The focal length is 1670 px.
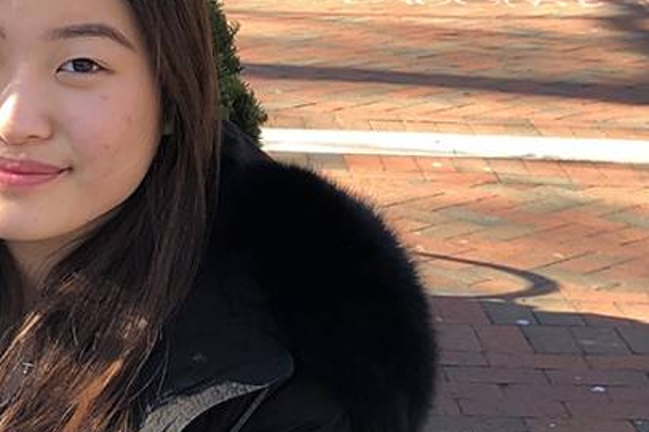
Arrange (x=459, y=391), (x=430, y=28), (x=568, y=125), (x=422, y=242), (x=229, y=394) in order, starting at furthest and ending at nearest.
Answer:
1. (x=430, y=28)
2. (x=568, y=125)
3. (x=422, y=242)
4. (x=459, y=391)
5. (x=229, y=394)

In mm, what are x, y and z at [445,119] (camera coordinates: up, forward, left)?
(423, 7362, -527)

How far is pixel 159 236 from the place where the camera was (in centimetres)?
192

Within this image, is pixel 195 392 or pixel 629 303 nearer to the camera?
pixel 195 392

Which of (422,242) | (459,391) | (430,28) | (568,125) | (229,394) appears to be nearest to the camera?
(229,394)

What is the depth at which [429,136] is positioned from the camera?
7090 mm

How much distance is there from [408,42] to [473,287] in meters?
3.49

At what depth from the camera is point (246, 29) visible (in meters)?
8.77

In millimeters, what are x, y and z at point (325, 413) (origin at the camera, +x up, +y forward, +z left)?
(-219, 1858, -1)

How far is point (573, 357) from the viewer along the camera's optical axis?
5.05 metres

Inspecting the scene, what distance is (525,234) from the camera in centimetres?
606

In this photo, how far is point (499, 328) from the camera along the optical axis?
5.24 metres

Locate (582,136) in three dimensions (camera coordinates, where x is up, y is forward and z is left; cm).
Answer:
(34, 726, -111)

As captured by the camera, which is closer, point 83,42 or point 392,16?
point 83,42

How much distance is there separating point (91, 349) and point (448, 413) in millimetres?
2813

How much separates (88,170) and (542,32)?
7.63 meters

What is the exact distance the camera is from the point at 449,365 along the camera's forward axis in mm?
4951

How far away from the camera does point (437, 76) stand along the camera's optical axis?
26.8 ft

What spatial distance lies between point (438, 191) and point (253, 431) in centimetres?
466

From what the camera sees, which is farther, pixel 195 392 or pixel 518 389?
pixel 518 389

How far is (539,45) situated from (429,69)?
975 millimetres

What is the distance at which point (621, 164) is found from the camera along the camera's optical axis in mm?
6914

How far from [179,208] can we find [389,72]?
627 centimetres
